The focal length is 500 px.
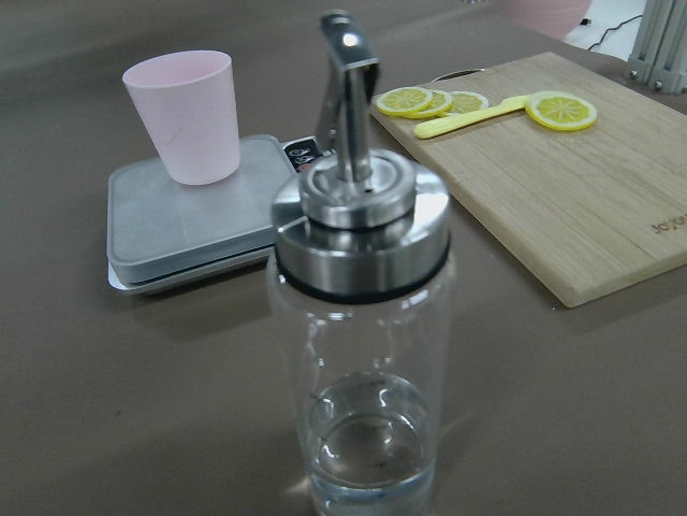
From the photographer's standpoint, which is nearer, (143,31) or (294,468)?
(294,468)

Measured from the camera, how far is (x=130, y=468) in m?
0.260

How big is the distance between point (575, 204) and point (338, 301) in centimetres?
29.0

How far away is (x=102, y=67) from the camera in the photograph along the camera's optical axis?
0.742 m

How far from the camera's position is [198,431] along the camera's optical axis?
10.73 inches

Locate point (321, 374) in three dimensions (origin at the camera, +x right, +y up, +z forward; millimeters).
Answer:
(-7, -38, 158)

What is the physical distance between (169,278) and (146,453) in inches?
4.58

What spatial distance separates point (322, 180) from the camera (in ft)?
0.449

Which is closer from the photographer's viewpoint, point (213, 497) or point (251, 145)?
point (213, 497)

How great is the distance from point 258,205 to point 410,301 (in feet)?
0.794

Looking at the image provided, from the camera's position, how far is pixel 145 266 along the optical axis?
32.8 centimetres

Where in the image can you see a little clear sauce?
(369,454)

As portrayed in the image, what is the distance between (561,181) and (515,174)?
0.035 m

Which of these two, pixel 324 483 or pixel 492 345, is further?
pixel 492 345

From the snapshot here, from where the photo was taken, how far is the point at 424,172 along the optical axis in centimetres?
15.1

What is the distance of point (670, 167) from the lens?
39.4cm

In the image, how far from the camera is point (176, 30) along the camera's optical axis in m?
0.853

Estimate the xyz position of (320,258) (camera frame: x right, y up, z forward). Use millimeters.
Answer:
(-7, -1, 134)
